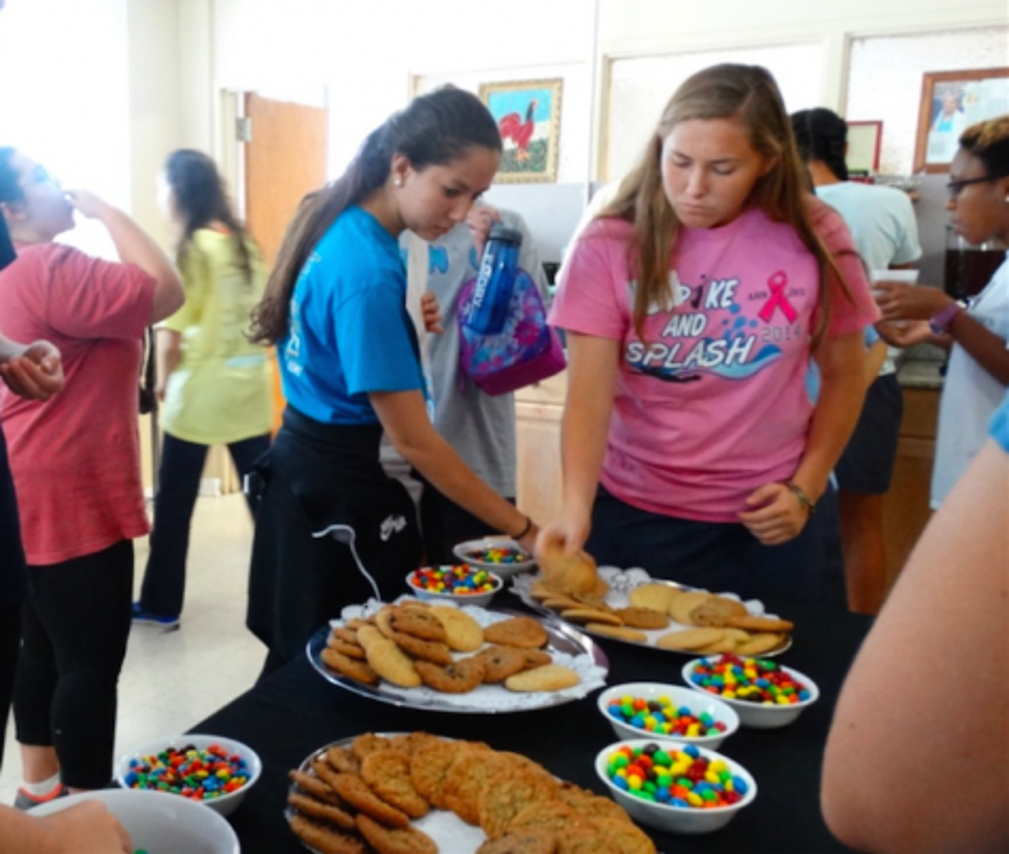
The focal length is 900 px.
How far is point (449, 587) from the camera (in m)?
1.25
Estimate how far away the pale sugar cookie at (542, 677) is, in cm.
95.5
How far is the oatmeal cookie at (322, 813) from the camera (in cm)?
70.5
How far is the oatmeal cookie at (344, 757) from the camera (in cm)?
77.1
